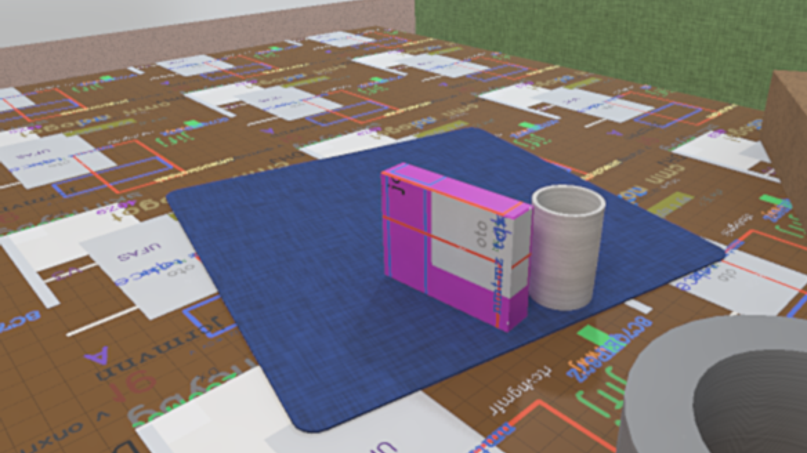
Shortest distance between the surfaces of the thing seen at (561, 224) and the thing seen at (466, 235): 1.2 cm
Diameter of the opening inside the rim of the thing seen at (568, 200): 3.0 cm
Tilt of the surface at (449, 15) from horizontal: 90°
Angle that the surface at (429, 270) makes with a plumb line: 0°
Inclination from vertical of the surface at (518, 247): 0°
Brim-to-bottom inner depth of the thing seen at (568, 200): 4.4 cm
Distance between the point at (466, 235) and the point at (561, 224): 4.3 cm
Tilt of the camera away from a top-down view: 62°
